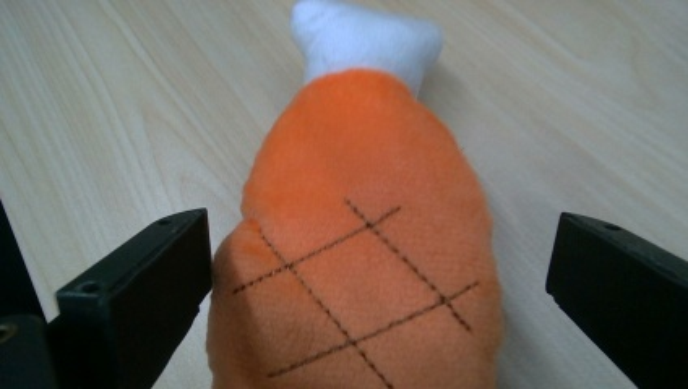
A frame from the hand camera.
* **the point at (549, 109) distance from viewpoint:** 13.9 cm
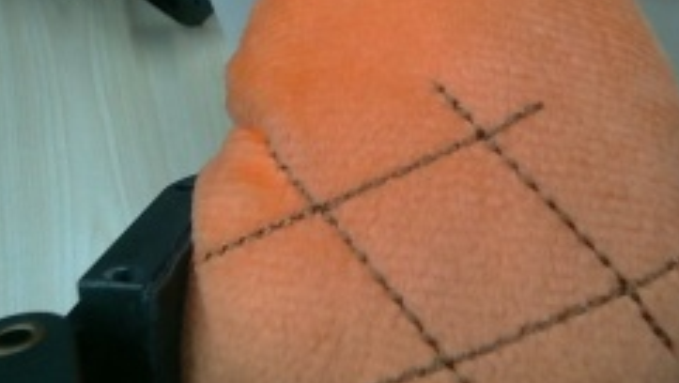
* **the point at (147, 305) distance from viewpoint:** 6.7 cm
